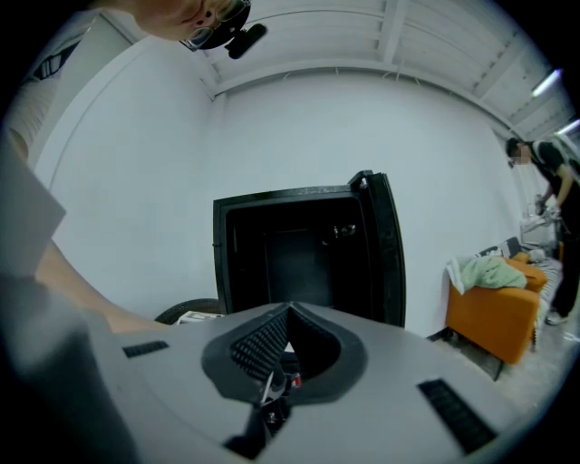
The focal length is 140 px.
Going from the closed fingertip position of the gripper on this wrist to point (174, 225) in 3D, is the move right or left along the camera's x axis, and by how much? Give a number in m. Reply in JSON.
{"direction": "left", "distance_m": 0.763}

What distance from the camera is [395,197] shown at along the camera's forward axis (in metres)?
0.782

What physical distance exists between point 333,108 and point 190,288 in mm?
1827

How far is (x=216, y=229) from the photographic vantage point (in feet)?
0.970

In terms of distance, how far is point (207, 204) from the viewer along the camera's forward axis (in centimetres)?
94.8

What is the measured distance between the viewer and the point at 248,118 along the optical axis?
1.007 metres

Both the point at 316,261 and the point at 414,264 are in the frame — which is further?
the point at 414,264

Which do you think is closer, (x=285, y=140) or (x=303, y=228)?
(x=303, y=228)

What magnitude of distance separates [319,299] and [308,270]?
135mm

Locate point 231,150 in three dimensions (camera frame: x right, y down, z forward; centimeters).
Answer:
(-50.0, -67.8, 98.2)

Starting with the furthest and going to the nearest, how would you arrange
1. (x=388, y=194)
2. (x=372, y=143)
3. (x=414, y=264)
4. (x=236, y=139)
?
(x=236, y=139)
(x=372, y=143)
(x=414, y=264)
(x=388, y=194)

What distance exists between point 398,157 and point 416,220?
49.2 cm

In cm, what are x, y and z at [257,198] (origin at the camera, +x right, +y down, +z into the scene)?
(-7.8, -7.7, 30.2)

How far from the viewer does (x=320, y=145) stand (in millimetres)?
888

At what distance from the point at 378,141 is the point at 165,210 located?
5.144 feet

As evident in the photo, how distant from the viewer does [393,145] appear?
2.652ft

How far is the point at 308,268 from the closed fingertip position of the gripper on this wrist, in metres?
0.484

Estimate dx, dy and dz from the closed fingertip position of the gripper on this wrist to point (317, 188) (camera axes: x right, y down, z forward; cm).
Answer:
(6.5, -15.2, 19.2)

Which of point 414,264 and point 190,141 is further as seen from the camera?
point 190,141

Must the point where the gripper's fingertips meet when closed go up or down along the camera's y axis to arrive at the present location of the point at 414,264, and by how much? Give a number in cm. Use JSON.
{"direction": "down", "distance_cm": 15.6}

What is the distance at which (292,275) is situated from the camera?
1.880ft

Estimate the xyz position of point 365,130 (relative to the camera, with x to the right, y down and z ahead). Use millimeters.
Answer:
(580, -800, 851)

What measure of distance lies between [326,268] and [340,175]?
0.633 metres

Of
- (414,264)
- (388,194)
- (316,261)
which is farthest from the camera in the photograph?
(414,264)

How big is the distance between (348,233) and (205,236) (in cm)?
98.7

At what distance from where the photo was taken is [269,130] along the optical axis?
3.144ft

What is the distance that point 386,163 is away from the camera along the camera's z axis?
808 millimetres
